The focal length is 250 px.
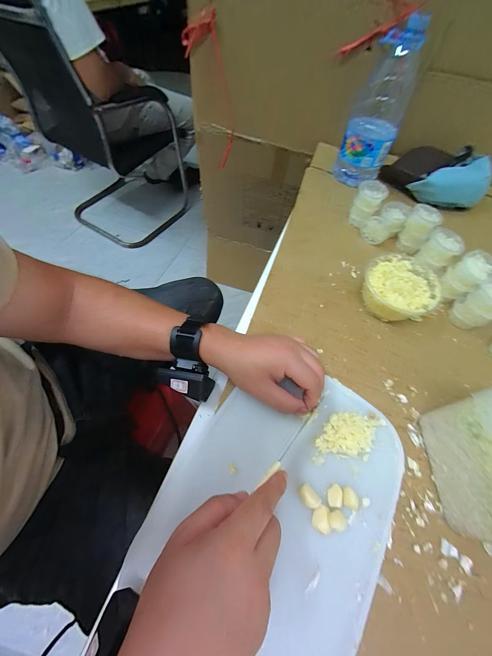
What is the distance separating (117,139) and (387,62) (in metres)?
1.111

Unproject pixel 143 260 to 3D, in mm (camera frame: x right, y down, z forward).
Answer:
(-563, -373, 1363)

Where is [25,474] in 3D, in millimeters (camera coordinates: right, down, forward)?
(-236, 156, 265)

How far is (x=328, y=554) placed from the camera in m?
0.237

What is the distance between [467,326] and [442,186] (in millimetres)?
321

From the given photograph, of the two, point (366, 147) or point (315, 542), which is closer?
point (315, 542)

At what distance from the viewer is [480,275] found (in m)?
0.364

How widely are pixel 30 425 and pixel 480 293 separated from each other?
0.602 metres

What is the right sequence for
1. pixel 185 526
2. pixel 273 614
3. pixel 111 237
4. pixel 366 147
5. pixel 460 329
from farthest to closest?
pixel 111 237
pixel 366 147
pixel 460 329
pixel 273 614
pixel 185 526

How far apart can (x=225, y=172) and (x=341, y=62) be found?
1.225ft

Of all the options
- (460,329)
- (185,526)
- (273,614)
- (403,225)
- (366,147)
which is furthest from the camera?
(366,147)

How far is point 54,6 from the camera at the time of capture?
0.685 m

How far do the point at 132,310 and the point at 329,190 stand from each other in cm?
53.1

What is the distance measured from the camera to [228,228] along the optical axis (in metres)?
1.045

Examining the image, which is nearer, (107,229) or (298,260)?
(298,260)

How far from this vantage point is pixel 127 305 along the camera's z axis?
29.4 cm

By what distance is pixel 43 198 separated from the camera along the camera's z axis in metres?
1.443

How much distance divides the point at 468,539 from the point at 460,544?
0.011 meters

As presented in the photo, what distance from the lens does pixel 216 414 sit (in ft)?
0.974

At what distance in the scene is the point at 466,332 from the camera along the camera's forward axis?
39.2cm

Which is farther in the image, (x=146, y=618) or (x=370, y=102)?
(x=370, y=102)

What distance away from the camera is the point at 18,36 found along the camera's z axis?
0.732 metres

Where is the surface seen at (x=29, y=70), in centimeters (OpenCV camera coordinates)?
(-76.0, -90.3, 87.1)
